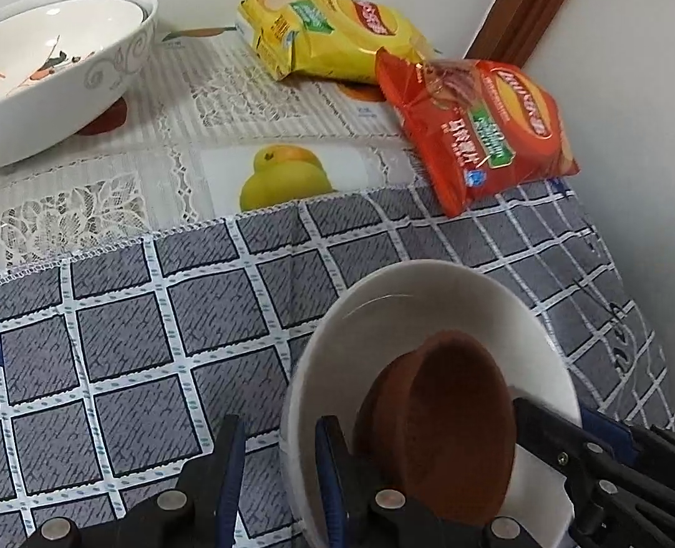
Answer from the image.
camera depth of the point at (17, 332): 0.122 meters.
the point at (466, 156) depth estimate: 0.217 meters.
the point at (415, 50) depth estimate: 0.294 meters.
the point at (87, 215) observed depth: 0.160 meters.
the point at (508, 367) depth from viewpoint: 0.146 meters.
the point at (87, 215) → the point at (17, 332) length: 0.068 meters.
